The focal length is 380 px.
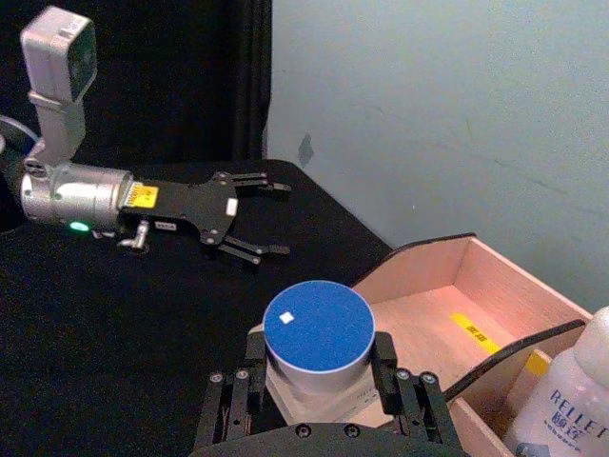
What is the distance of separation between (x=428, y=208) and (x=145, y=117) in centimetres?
65.5

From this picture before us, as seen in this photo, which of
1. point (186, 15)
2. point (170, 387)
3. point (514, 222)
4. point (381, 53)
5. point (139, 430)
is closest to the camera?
point (139, 430)

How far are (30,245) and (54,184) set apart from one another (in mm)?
241

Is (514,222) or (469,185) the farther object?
(469,185)

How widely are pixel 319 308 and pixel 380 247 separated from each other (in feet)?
1.427

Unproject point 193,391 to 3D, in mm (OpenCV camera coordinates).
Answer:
(-94, 142, 324)

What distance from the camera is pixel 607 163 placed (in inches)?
12.22

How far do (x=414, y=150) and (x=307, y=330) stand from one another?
41.8 cm

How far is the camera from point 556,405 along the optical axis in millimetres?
178

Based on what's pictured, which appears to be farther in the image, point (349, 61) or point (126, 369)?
point (349, 61)

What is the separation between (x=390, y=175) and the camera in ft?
1.856

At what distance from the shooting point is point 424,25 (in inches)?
18.19

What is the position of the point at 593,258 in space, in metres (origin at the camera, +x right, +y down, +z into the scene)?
(0.260, 0.027, 0.330)

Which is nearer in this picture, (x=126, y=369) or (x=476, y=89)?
(x=126, y=369)

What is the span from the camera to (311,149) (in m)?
0.784

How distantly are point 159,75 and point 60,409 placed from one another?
0.711 metres

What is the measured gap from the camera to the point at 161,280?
44.9cm

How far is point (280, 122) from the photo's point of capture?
90.6cm

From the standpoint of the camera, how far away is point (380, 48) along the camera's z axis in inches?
21.38

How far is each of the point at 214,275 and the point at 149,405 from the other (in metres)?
0.182

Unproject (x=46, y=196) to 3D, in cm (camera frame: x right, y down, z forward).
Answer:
(-20.9, -2.6, 30.3)

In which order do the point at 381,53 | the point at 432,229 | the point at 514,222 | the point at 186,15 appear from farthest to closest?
the point at 186,15
the point at 381,53
the point at 432,229
the point at 514,222

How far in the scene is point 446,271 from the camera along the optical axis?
1.137ft
